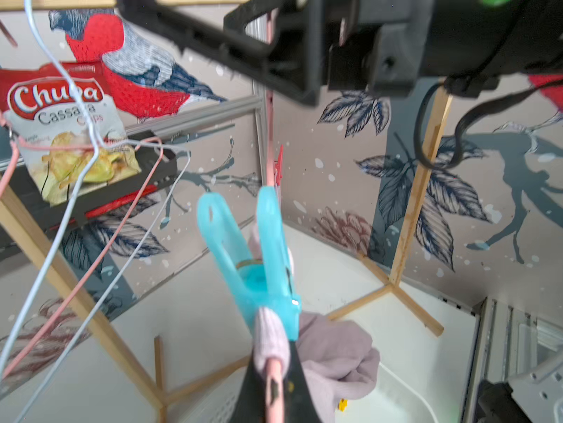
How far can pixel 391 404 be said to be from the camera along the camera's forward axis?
1.480 ft

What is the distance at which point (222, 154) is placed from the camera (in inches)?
31.83

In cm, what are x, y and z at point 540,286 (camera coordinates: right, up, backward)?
(56.8, -15.4, -56.1)

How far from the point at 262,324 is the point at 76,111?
0.520m

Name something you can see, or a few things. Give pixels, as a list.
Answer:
- red clothespin (278,164)
- teal clothespin (253,264)
- pink hanger wire (270,139)

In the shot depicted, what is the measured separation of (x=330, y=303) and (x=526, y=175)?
479 mm

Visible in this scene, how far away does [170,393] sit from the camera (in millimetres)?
475

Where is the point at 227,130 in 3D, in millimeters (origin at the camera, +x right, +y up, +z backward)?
(-183, 257, -785)

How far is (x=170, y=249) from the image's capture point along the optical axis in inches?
29.68

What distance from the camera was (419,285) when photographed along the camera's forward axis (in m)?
0.738

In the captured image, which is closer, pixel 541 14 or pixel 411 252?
pixel 541 14

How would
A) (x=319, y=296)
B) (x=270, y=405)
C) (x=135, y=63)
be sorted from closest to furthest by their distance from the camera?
(x=270, y=405) → (x=135, y=63) → (x=319, y=296)

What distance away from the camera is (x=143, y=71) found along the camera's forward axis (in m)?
0.535

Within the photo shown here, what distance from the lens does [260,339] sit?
7.8 centimetres

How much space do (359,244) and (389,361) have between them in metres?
0.362

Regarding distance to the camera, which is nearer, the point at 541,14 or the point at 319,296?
the point at 541,14

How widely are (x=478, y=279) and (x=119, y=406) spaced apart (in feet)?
2.833

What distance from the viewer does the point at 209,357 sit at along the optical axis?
53.4cm
